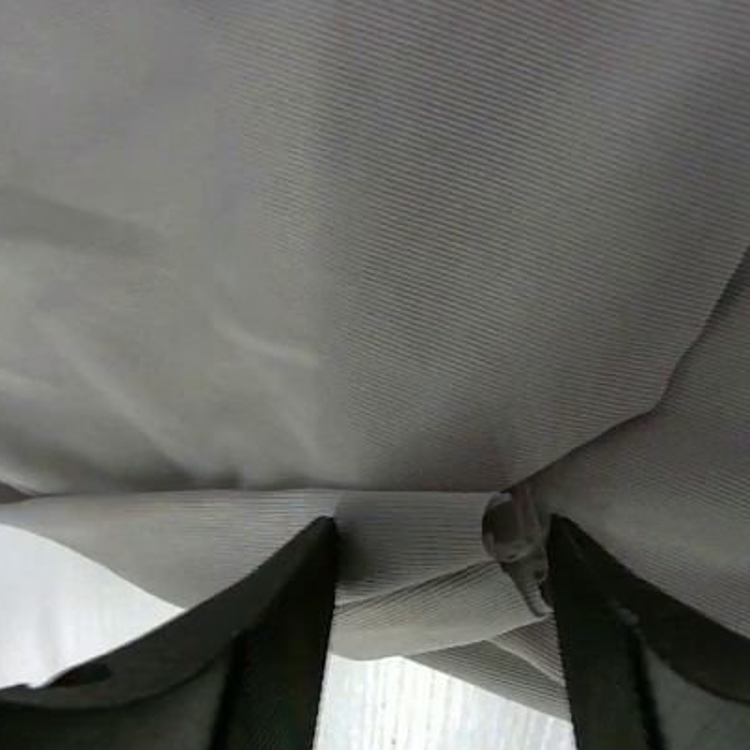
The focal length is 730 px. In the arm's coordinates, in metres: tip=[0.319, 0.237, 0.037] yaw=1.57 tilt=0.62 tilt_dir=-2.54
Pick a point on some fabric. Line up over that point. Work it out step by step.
Fabric: pixel (231, 263)
Where the gripper would land: (439, 535)
Gap right in the image ~ -0.058 m
Gap up in the image ~ 0.050 m
Image right, in the arm's axes = (cos(yaw), sin(yaw)) = (cos(1.57), sin(1.57)) = (0.001, 1.000)
Image up, in the arm's axes = (-sin(yaw), cos(yaw)) = (-1.000, 0.001)
Move = gap right * image right + gap up * image up = -0.058 * (0.001, 1.000) + 0.050 * (-1.000, 0.001) = (-0.050, -0.058) m
New position = tip + move = (0.319, 0.237) + (-0.050, -0.058) = (0.269, 0.179) m
Length of the move = sqrt((-0.050)**2 + (-0.058)**2) = 0.077 m
Lined up before the move (within 0.02 m)? 0.077 >= 0.02, so no
